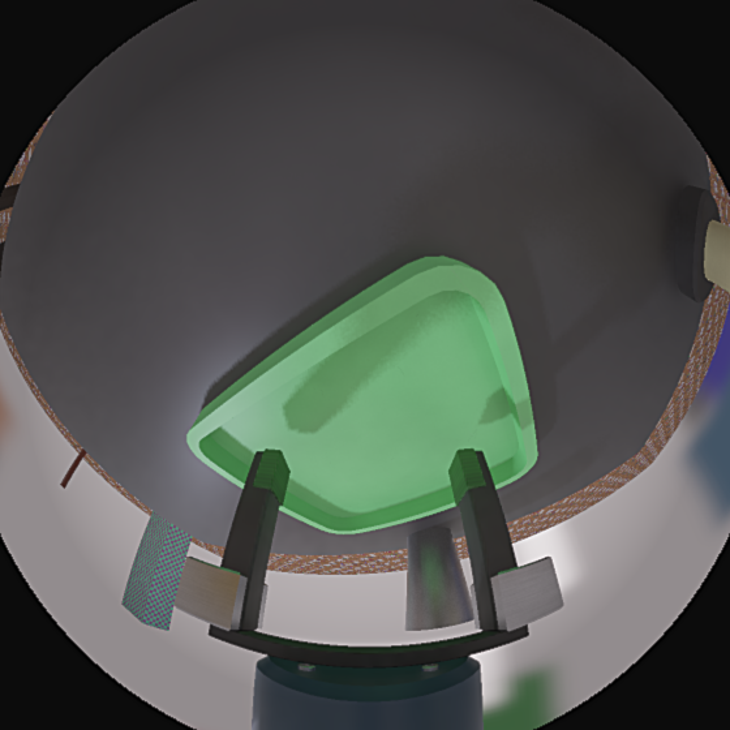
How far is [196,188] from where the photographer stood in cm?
6.1

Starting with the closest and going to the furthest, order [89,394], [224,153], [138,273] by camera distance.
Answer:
1. [224,153]
2. [138,273]
3. [89,394]

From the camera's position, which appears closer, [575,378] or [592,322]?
[592,322]

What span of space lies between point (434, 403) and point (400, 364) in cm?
2.9

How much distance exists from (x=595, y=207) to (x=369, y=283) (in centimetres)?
11.1

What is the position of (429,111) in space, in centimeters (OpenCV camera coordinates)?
(2.1, -8.4, 5.0)

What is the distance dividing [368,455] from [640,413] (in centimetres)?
28.7

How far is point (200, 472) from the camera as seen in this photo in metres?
0.162

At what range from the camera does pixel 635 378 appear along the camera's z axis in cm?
11.5

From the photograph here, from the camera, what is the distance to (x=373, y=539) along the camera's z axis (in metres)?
0.234

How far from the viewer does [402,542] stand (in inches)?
9.74

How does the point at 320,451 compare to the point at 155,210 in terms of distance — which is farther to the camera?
the point at 320,451

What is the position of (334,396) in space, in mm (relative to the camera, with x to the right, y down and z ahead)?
(-14, 14, 110)

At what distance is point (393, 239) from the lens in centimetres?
7.7

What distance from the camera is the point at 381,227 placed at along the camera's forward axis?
0.245 feet

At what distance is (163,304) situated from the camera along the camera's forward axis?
0.085 metres

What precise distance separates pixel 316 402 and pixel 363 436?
0.032 meters
